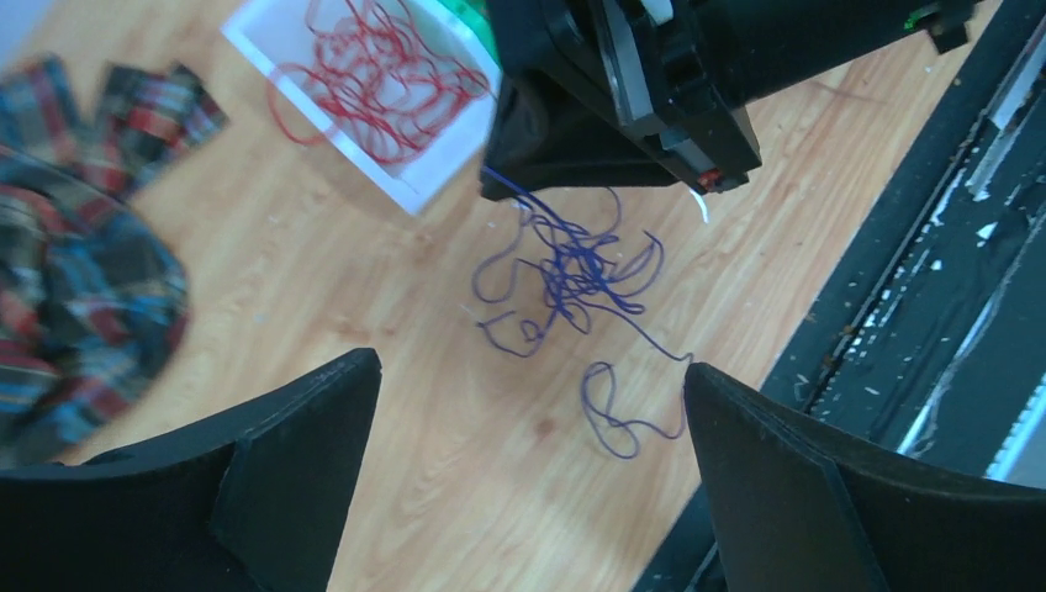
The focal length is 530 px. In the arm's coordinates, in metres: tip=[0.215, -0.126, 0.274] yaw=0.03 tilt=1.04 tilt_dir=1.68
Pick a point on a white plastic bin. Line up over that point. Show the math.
White plastic bin: at (267, 31)
Spot straight below the gripper: (579, 380)
Error right in the picture ~ -0.223 m
Error up in the picture ~ 0.248 m
Picture right, in the arm's axes = (cos(yaw), sin(yaw)) = (cos(0.03), sin(0.03)) = (1.000, 0.030)
Picture up, in the arm's axes = (-sin(yaw), cos(yaw)) = (-0.030, 1.000)
Move = error right * picture right + error up * picture up = -0.223 * (1.000, 0.030) + 0.248 * (-0.030, 1.000) = (-0.230, 0.241) m
Goal = tip + move = (0.215, -0.126) + (-0.230, 0.241) = (-0.015, 0.115) m
Length of the move = sqrt((-0.230)**2 + 0.241**2) = 0.333 m
Lined up before moving (within 0.02 m)? 0.333 >= 0.02, so no
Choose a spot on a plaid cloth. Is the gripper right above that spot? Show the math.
Plaid cloth: at (93, 276)
Spot straight below the gripper: (579, 380)
Error right in the picture ~ -0.386 m
Error up in the picture ~ 0.076 m
Picture right, in the arm's axes = (cos(yaw), sin(yaw)) = (cos(0.03), sin(0.03)) = (1.000, 0.030)
Picture up, in the arm's axes = (-sin(yaw), cos(yaw)) = (-0.030, 1.000)
Move = error right * picture right + error up * picture up = -0.386 * (1.000, 0.030) + 0.076 * (-0.030, 1.000) = (-0.388, 0.064) m
Goal = tip + move = (0.215, -0.126) + (-0.388, 0.064) = (-0.173, -0.062) m
Length of the move = sqrt((-0.388)**2 + 0.064**2) = 0.393 m
Lined up (within 0.02 m)? 0.393 >= 0.02, so no
